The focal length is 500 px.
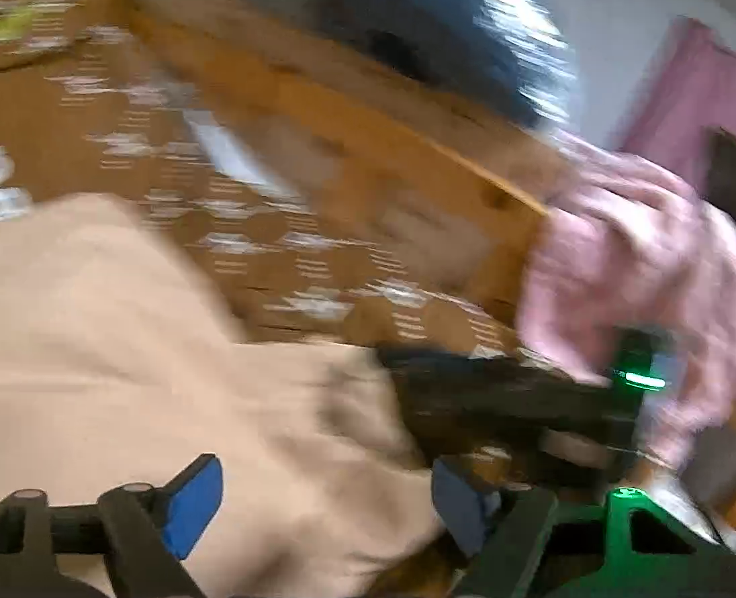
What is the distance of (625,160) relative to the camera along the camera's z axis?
554 mm

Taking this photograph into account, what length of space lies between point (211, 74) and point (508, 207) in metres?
0.410

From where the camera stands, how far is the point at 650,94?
231.6 cm

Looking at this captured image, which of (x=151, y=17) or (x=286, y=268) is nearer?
(x=286, y=268)

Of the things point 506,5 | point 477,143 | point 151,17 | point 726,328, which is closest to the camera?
point 726,328

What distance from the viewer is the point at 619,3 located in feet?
7.045

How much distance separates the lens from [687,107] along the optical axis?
2.247 metres

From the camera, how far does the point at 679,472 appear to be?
18.36 inches

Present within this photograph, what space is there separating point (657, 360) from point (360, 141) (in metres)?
0.417

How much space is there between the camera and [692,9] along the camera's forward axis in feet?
6.589

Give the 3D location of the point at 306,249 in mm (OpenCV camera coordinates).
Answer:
(-56, -46, 460)

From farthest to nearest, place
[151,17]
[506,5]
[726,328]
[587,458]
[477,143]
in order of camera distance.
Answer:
1. [151,17]
2. [477,143]
3. [506,5]
4. [726,328]
5. [587,458]

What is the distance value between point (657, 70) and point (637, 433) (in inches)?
112.10

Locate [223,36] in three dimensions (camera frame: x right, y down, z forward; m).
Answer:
(-0.188, -0.365, 0.603)

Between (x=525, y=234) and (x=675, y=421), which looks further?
(x=525, y=234)

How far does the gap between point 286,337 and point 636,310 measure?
1.100ft

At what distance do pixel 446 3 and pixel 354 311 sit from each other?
33.4 cm

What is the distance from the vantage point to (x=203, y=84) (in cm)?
60.2

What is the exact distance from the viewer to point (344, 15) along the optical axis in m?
0.488

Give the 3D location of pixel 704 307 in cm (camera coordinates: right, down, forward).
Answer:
(30.6, 0.1, 38.2)

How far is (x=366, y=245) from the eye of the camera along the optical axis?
0.481 m

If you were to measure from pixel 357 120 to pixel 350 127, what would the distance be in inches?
0.46

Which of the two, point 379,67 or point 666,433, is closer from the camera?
point 666,433
